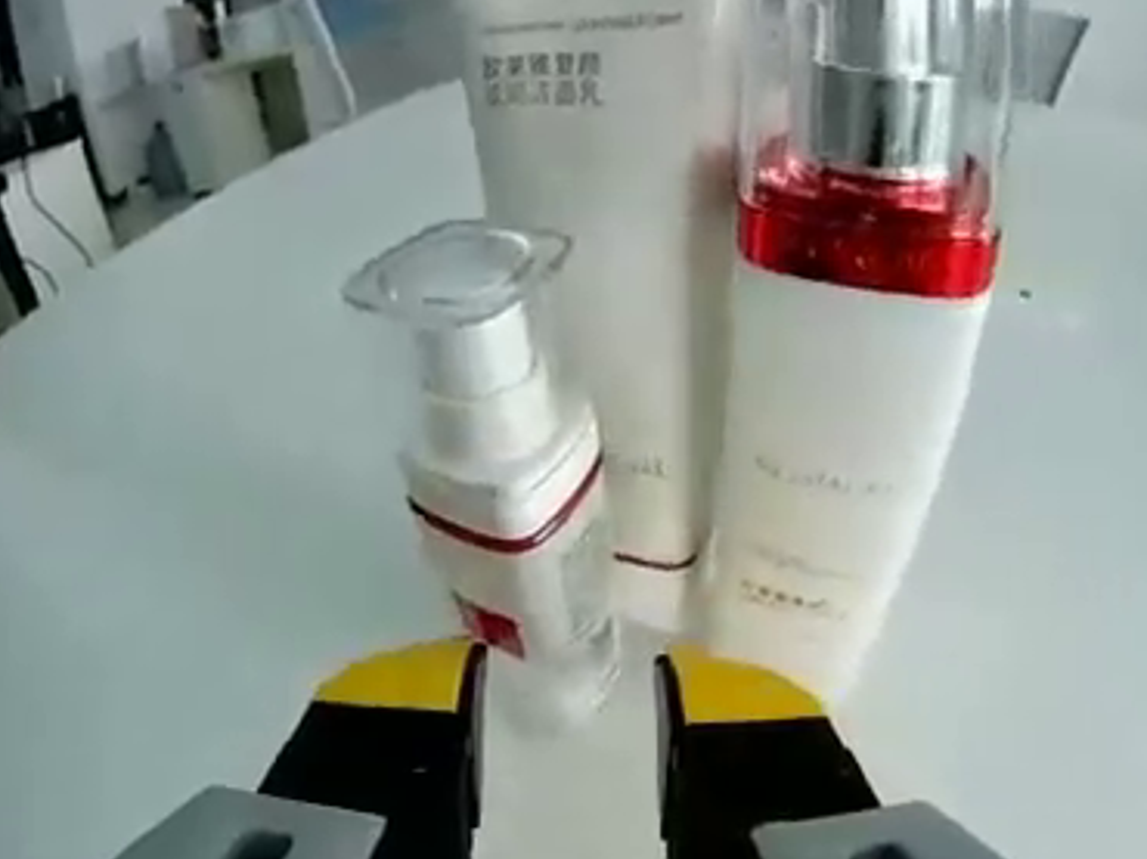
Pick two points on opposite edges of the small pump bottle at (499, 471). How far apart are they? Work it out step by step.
Physical span: about 3.1 cm
Edges: (406, 489), (602, 453)
Span in pixels = sqrt((602 - 406)^2 + (489 - 453)^2) = 199 px
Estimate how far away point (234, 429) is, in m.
0.263
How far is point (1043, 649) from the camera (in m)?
0.134
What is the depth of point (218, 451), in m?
0.250
